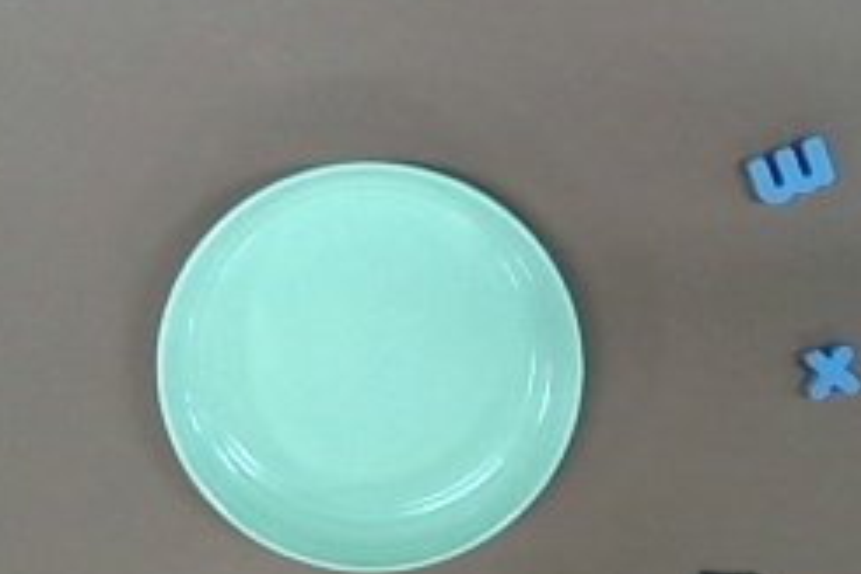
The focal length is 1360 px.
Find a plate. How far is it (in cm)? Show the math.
Location: (372, 351)
Opposite edges: (159, 367), (582, 367)
Size in the image = 582 − 159 = 423 px
True size ≈ 19.9 cm
Depth = focal length × true size ÷ size in the image = 1360 × 19.9 ÷ 423 = 64.0 cm
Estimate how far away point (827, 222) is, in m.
0.649
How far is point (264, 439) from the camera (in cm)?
66.3
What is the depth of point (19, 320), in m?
0.661
